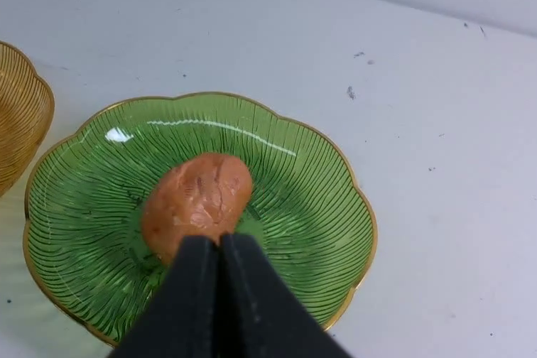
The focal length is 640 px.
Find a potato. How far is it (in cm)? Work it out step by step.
Position in the image: (200, 195)
Edge pixels: (142, 231), (251, 177)
Apparent span = √((251 − 142)² + (231 − 177)²) = 122 px
Real span ≈ 8.6 cm
Depth = focal length × real span / apparent span = 640 × 8.6 / 122 = 45.1 cm
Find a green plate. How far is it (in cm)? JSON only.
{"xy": [96, 270], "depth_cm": 45.5}
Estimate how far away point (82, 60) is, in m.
0.657
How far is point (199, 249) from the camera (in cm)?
10.7
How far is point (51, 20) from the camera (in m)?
0.709
